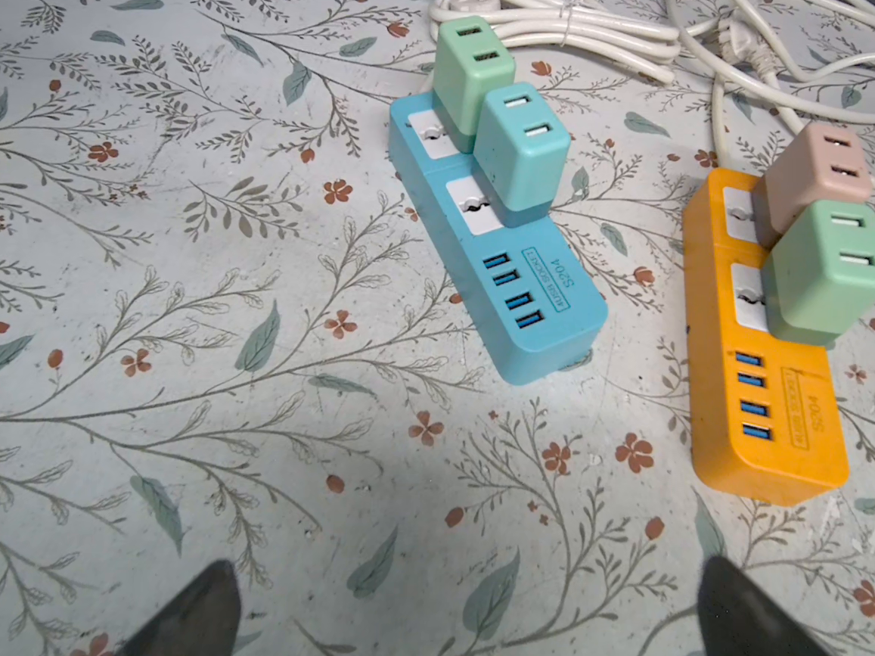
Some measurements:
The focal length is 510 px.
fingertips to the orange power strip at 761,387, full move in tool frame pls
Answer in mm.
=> Right: 129 mm, then down: 43 mm, then forward: 117 mm
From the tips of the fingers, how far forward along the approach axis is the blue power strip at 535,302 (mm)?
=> 139 mm
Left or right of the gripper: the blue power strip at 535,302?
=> Right
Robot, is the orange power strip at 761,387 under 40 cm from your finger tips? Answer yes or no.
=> Yes
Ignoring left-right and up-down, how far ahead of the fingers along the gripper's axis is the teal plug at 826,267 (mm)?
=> 116 mm
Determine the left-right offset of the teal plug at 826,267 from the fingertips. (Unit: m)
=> Right: 0.140 m
